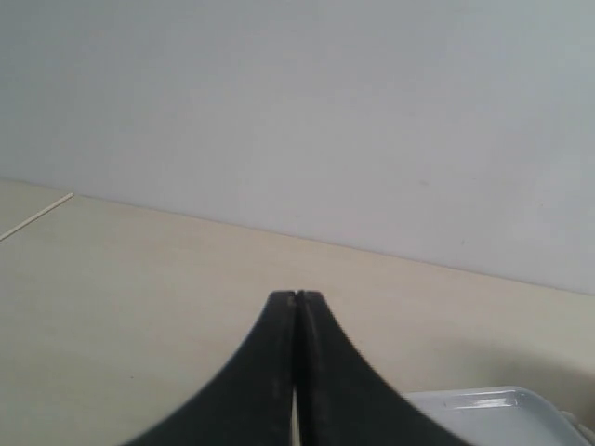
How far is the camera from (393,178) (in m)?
0.634

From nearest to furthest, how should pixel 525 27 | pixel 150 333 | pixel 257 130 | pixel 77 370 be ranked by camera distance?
1. pixel 77 370
2. pixel 150 333
3. pixel 525 27
4. pixel 257 130

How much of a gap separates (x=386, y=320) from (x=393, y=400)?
482mm

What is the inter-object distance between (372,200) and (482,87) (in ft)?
0.663

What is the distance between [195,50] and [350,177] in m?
0.264

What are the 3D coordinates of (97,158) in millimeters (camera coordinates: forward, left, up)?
(663, 286, 63)

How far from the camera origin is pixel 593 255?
657mm

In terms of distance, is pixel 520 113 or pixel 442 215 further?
pixel 442 215

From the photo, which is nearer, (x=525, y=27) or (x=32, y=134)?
(x=525, y=27)

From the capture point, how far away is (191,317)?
47.5 cm

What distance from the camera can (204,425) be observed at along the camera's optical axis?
6.3cm

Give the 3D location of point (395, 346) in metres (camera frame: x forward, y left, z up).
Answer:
(0.491, -0.107, -0.154)

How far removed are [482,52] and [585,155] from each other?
0.196 m

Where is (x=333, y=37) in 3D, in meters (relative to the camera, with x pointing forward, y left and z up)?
(0.560, -0.046, 0.200)

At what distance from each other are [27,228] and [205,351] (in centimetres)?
31.5

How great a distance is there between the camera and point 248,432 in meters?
0.061

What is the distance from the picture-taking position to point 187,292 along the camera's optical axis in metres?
0.513

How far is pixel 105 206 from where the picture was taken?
0.678m

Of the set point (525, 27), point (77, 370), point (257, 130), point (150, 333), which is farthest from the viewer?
point (257, 130)

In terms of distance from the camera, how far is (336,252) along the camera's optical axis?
2.207ft

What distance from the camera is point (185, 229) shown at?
65.3 centimetres

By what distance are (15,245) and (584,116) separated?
706 mm

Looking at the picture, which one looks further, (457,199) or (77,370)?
(457,199)
